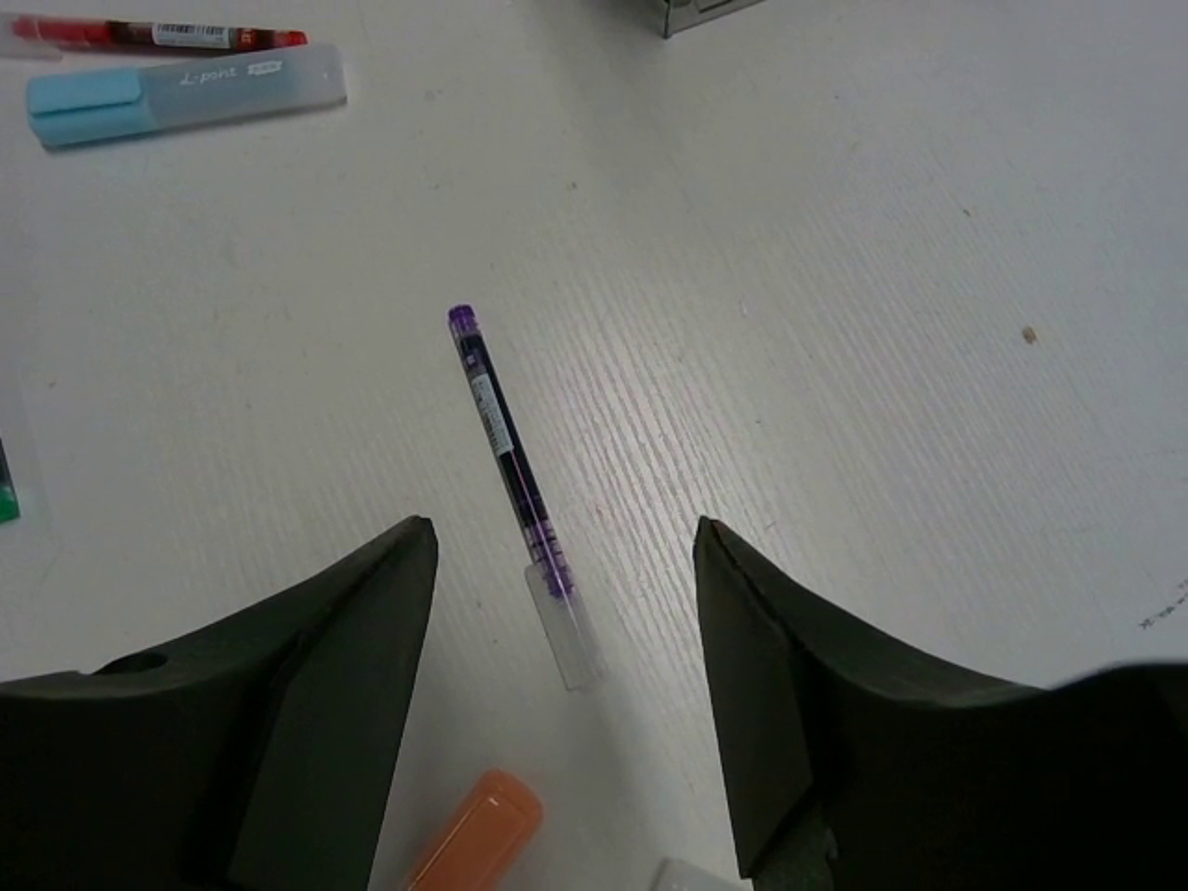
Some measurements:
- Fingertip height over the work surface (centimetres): 10.7
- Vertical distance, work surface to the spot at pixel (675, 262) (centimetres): 0.0
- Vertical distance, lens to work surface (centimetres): 25.7
